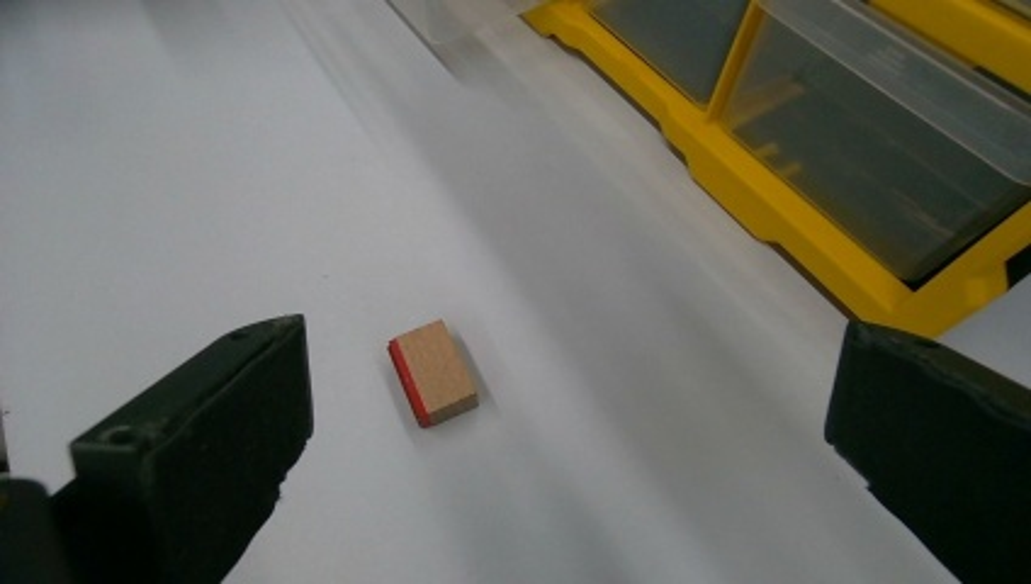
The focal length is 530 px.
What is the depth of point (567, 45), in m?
0.335
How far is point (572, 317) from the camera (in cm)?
23.4
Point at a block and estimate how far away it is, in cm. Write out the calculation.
Pixel: (434, 373)
Endpoints: (417, 329), (454, 414)
Size in pixels = √((454 − 417)² + (414 − 329)²) = 93 px
Actual size ≈ 3.6 cm
Distance from the camera = focal length × actual size / size in pixels = 530 × 3.6 / 93 = 20.5 cm
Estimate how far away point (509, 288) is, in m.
0.241
